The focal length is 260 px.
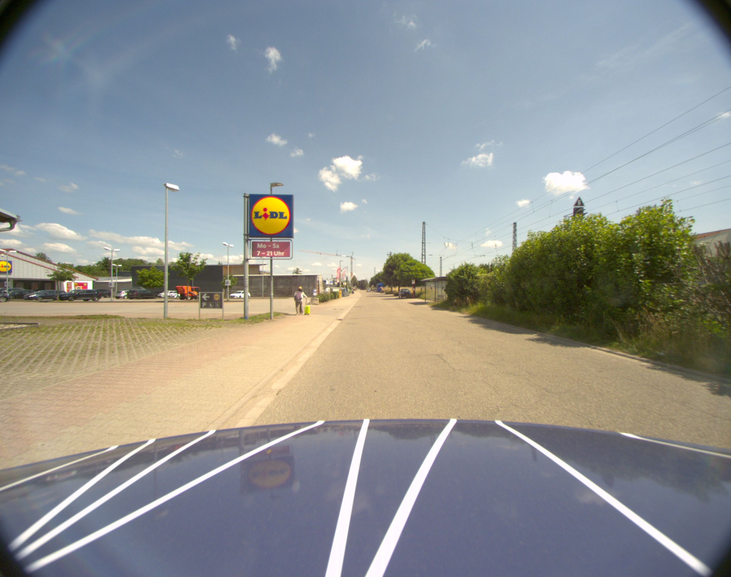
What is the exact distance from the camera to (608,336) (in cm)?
658

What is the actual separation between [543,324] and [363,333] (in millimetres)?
6172

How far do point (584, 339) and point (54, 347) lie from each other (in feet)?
45.4

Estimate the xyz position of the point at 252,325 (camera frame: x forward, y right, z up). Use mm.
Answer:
(10797, -4826, -1430)

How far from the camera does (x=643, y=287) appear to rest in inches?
229

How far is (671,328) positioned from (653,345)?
1.83 ft

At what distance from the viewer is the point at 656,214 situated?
19.6ft

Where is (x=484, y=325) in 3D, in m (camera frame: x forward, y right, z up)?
(10.98, 5.04, -1.45)

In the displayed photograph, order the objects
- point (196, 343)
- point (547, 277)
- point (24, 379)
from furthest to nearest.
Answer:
point (547, 277) > point (196, 343) > point (24, 379)

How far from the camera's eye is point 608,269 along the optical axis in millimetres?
6682

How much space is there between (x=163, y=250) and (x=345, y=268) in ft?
198

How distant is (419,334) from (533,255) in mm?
5419

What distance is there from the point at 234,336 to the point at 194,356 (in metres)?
2.48

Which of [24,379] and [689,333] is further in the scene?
[689,333]

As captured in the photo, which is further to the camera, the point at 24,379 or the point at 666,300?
the point at 666,300

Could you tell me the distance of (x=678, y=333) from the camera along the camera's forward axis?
5302 mm

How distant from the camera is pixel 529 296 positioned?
10.2 meters

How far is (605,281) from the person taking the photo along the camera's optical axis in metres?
6.63

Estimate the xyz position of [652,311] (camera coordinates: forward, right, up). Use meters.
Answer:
(5.94, 6.61, -0.46)

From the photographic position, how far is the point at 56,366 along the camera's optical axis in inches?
201

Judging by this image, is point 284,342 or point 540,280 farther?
point 540,280

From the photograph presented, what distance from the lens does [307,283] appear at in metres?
56.2

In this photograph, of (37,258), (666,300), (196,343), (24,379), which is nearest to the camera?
(24,379)
